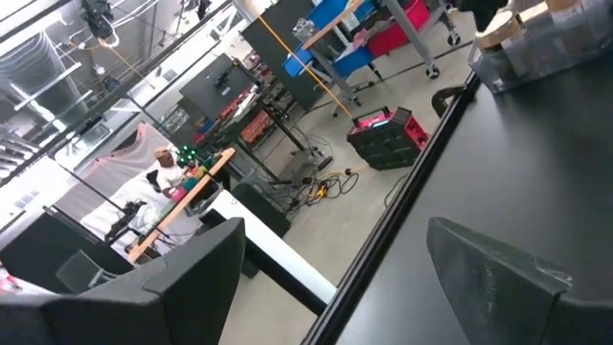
Q1. Along the viewing direction, how far away is the surface at 98,66?
A1. 3.65 m

Q2. Of the two, the surface at 411,158 and the surface at 477,286, which is closest to the camera?
A2. the surface at 477,286

Q3. Which is nearer to the camera, would you say: the surface at 31,15 or the surface at 33,183?
A3. the surface at 31,15

Q4. Depth of the surface at 317,62 from the viewer?
A4. 3.71 m

Q5. Give an estimate of the distance between the surface at 317,62 and the surface at 477,286.
A5. 3.88 m

Q6. Distance from the surface at 582,119 to the surface at 31,15?
A6. 3.30 m

